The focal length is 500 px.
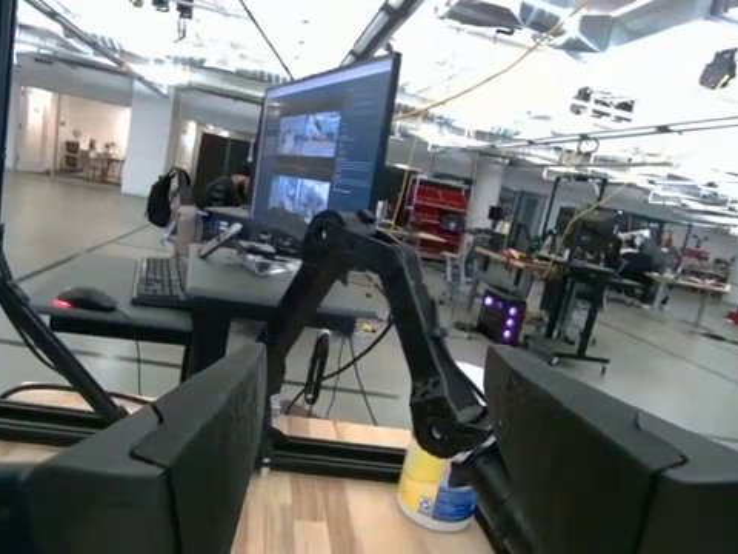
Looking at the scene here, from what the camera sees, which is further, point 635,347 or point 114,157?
point 635,347

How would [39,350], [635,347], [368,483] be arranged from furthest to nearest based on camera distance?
1. [635,347]
2. [368,483]
3. [39,350]

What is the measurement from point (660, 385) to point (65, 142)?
6.40 meters

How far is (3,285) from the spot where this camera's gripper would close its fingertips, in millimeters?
688

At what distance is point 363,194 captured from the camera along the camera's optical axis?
1.00 metres

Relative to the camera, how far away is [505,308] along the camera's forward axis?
508.9 centimetres

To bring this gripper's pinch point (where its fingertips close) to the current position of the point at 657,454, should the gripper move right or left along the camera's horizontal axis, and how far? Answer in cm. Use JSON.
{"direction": "right", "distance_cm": 3.3}

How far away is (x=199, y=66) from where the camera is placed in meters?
5.06

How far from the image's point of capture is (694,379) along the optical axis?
207.45 inches

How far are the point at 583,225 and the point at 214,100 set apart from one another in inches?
154.05

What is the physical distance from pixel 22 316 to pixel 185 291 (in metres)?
0.57

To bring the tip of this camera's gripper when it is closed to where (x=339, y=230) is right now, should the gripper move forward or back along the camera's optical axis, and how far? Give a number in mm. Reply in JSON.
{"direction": "forward", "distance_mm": 468}

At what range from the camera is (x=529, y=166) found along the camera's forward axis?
18.415ft

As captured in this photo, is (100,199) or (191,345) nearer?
(191,345)

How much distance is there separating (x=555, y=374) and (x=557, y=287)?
17.100 feet

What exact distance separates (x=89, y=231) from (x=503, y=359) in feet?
16.91

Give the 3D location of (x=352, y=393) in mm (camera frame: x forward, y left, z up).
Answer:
(3249, 111, -756)

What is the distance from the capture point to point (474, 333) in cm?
524.4

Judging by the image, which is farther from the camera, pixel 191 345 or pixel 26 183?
pixel 26 183

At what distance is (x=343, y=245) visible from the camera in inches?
22.63

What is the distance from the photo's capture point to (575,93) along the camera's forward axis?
209.10 inches

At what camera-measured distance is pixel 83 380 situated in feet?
2.16

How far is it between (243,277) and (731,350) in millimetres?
6386

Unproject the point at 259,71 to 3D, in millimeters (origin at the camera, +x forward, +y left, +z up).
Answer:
(5127, 1156, 2149)

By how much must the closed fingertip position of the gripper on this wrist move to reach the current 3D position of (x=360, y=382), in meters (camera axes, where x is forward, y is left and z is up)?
(3.301, 0.066, -0.700)

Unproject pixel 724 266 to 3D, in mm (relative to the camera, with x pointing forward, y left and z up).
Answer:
(5797, -3923, 111)

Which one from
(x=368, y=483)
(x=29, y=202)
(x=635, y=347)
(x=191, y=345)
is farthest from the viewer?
(x=635, y=347)
